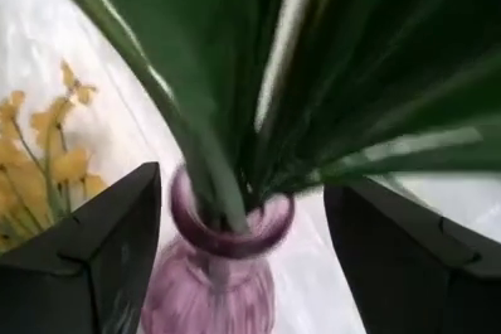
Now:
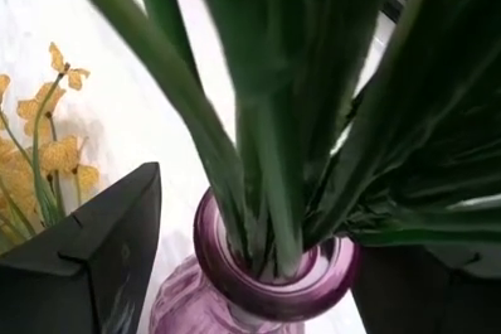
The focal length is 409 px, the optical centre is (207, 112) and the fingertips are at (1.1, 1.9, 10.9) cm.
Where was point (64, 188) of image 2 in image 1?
[73, 195]
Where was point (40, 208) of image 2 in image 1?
[51, 214]
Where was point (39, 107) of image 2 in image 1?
[50, 119]
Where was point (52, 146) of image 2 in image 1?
[62, 157]
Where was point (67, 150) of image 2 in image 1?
[76, 161]
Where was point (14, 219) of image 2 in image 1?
[27, 222]
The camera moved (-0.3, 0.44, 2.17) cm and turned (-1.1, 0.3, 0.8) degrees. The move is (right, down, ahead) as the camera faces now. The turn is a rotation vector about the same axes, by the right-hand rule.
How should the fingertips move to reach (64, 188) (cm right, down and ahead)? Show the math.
Match in image 1: (73, 195)
Lens distortion: small
With the camera's turn undone = (73, 195) rotated by (1.1, -0.3, -0.8) degrees = (72, 189)
Parallax in x = 72 − 64 = 8 px, too small to triangulate
Estimated depth ≈ 21.9 cm
Right of the camera = (x − centre x) × depth ÷ focal length = (64 − 207) × 21.9 ÷ 409 = -7.7 cm
Down from the camera = (y − centre y) × depth ÷ focal length = (188 − 112) × 21.9 ÷ 409 = 4.1 cm
From the fingertips = (right, down, depth) − fingertips = (-7.7, 4.1, 21.9) − (1.1, 1.9, 10.9) = (-8.8, 2.2, 11.0) cm
Between the fingers? no
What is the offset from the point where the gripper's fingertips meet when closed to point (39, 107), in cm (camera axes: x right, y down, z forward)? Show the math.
Match in image 1: (50, 119)
Lens distortion: small
With the camera's turn undone = (50, 119) rotated by (1.1, -0.3, -0.8) degrees = (48, 113)
Parallax in x = 48 − 39 = 9 px, too small to triangulate
Estimated depth ≈ 23.4 cm
Right of the camera = (x − centre x) × depth ÷ focal length = (39 − 207) × 23.4 ÷ 409 = -9.6 cm
Down from the camera = (y − centre y) × depth ÷ focal length = (107 − 112) × 23.4 ÷ 409 = -0.3 cm
From the fingertips = (right, down, depth) − fingertips = (-9.6, -0.3, 23.4) − (1.1, 1.9, 10.9) = (-10.7, -2.2, 12.5) cm
Between the fingers? no
